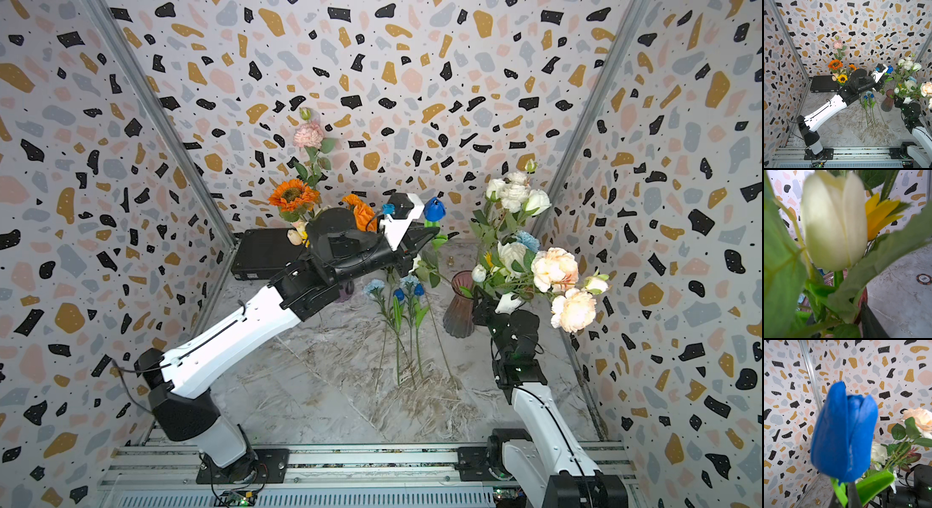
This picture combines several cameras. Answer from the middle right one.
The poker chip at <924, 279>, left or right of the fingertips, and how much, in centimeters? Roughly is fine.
Close to 26 centimeters right.
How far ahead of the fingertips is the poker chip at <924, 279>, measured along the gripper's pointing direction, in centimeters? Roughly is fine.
The poker chip at <924, 279>: 18 centimeters.
